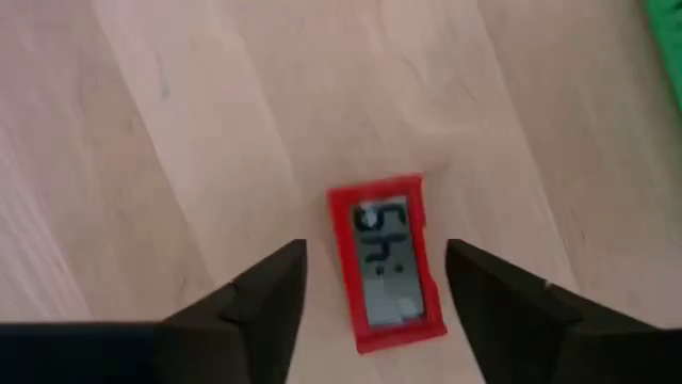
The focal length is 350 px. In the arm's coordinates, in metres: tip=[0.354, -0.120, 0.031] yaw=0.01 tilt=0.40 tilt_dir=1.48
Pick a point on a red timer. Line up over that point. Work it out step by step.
Red timer: at (386, 261)
Where the gripper would land: (368, 243)
Gap right in the picture ≈ 0.008 m
Gap up in the picture ≈ -0.007 m
Picture right, in the arm's axes = (cos(yaw), sin(yaw)) = (cos(0.01), sin(0.01)) = (1.000, 0.010)
Picture up, in the arm's axes = (-sin(yaw), cos(yaw)) = (-0.010, 1.000)
Move = gap right × picture right + gap up × picture up = 0.008 × (1.000, 0.010) + (-0.007) × (-0.010, 1.000) = (0.008, -0.007) m
Target = tip + move = (0.354, -0.120) + (0.008, -0.007) = (0.362, -0.127) m
Length of the move = √(0.008² + (-0.007)²) = 0.011 m
Lined up to begin with (within 0.02 m)? 0.011 < 0.02, so yes
